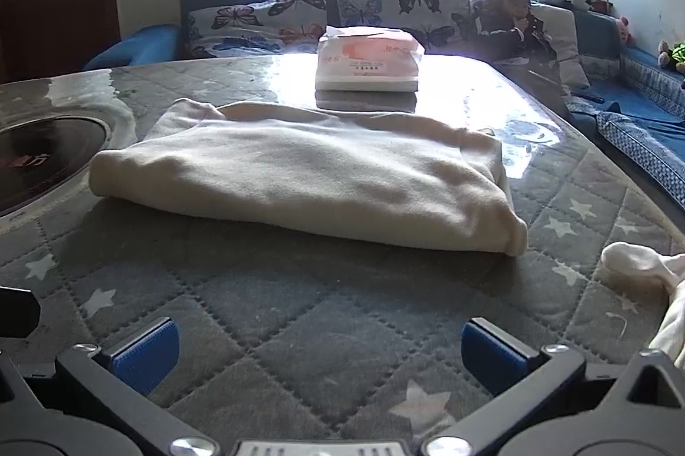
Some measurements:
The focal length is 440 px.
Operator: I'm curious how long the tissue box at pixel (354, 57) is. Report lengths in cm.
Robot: 12 cm
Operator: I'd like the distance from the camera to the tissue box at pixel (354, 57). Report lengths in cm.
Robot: 47 cm
